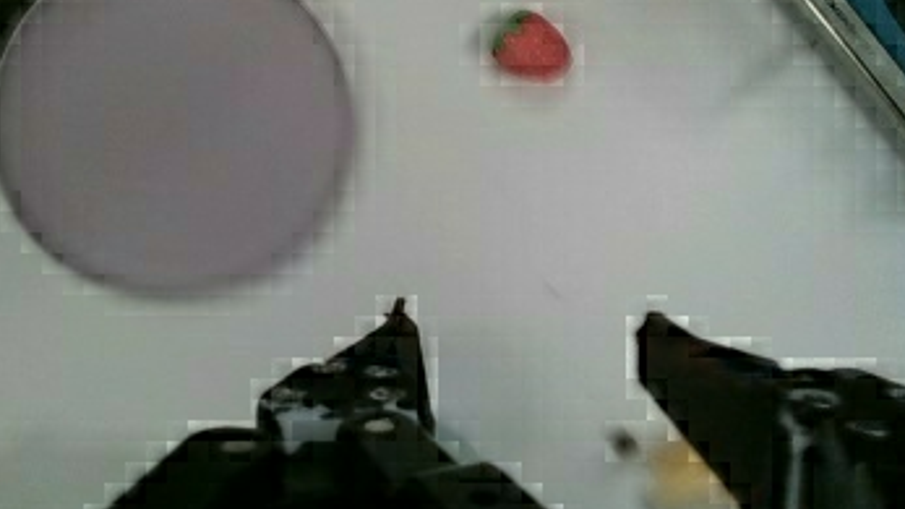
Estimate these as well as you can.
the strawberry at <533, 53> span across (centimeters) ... 5
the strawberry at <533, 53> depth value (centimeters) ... 52
